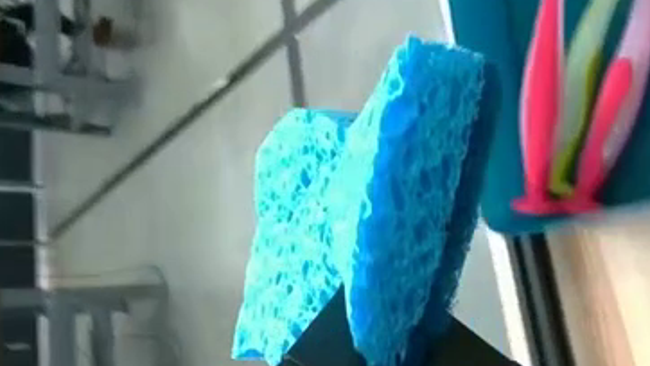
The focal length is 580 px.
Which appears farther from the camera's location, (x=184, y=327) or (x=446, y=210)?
(x=184, y=327)

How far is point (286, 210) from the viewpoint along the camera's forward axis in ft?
0.46

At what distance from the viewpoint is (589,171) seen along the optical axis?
0.34m

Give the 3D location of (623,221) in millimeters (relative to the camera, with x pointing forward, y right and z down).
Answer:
(346, 181, 23)

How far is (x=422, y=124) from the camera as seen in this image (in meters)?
0.08

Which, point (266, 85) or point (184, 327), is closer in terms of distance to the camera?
point (266, 85)

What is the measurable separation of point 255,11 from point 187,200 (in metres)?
0.95

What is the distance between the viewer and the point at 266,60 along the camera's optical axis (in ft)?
7.73

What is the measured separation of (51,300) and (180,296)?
0.58 metres

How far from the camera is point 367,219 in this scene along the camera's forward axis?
0.08 metres

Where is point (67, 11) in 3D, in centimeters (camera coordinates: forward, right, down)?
(358.0, -155.5, -103.2)

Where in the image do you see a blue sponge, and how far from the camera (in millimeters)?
[374, 210], 76 millimeters

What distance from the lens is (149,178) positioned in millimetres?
3190

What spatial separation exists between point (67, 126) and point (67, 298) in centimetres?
129.6

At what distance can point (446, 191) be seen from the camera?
3.05 inches

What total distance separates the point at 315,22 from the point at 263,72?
0.36 metres

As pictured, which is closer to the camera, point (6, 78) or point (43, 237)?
point (6, 78)

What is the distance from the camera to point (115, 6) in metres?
3.79
